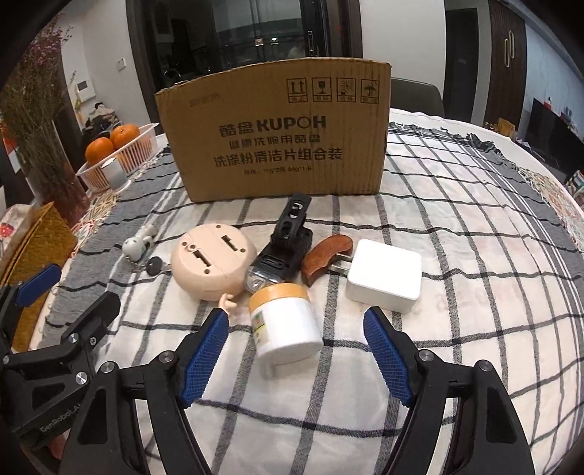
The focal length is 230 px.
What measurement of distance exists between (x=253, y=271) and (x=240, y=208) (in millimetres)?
125

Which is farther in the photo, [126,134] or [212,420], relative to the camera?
[126,134]

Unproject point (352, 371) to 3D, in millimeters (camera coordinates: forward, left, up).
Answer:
(128, -37, -77)

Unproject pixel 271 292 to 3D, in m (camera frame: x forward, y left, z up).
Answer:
(0.129, 0.014, -0.024)

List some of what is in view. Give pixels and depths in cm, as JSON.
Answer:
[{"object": "brown cardboard box", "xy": [277, 135], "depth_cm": 19.5}, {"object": "white plug charger", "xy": [384, 276], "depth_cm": 14.8}, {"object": "tan lid", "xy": [279, 294], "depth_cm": 12.8}, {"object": "black clip light", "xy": [284, 244], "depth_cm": 15.5}]

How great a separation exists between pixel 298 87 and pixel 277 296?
0.558 feet

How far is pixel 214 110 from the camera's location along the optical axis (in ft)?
0.568

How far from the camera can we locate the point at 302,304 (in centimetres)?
12.9

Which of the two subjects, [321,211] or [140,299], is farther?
[321,211]

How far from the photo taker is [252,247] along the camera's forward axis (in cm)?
17.8

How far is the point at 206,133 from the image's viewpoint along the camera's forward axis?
0.628 ft

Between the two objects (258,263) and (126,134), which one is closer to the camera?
(258,263)

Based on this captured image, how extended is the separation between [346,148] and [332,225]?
0.079 m

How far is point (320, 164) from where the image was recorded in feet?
0.716

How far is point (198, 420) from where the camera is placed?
0.108 metres

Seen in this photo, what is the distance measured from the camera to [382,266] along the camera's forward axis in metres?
0.153

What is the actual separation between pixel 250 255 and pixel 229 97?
0.146 metres

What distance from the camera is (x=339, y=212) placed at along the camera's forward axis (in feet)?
0.753
